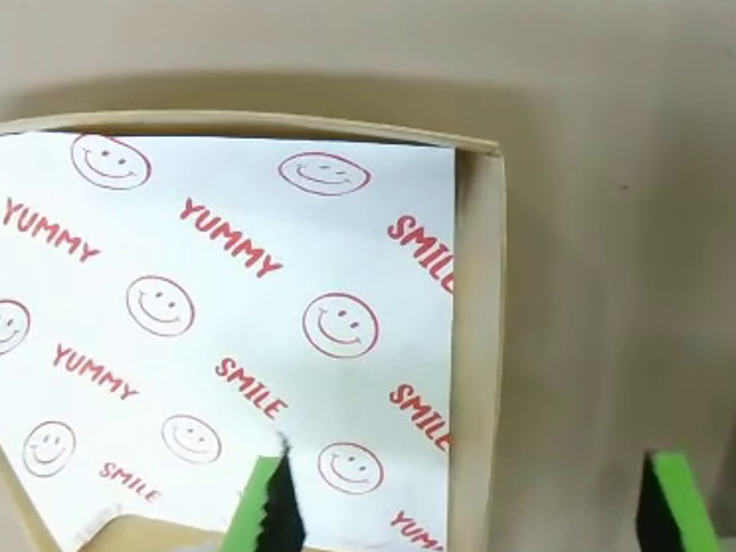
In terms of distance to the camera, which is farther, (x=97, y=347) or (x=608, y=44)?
(x=97, y=347)

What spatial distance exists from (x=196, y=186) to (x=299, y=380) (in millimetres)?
53

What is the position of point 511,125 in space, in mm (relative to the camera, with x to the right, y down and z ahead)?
(27, -29, 135)

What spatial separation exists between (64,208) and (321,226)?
57 mm

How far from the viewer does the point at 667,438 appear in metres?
0.158

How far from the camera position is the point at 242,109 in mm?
146

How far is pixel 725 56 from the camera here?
118mm

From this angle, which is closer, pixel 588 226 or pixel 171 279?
pixel 588 226

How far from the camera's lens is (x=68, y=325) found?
0.169 metres

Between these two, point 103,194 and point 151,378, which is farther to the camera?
point 151,378

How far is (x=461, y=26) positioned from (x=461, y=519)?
0.380 feet

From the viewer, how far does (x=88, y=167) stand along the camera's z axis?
139mm

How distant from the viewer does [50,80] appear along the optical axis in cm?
15.4

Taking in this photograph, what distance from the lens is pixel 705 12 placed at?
116 mm

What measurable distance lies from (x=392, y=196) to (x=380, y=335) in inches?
1.32

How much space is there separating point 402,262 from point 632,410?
0.211 ft

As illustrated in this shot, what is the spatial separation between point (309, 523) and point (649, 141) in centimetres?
13.4

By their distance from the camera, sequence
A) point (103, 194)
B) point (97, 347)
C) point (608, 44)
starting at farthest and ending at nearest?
point (97, 347) > point (103, 194) > point (608, 44)

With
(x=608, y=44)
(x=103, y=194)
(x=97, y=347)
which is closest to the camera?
(x=608, y=44)

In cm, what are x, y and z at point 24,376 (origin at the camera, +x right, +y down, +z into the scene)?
(-8.9, 2.5, 17.0)

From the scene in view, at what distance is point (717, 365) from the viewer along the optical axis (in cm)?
14.6

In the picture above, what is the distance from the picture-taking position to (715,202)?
0.131 meters

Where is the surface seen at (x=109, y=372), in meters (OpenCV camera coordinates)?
(-0.068, 0.025, 0.180)
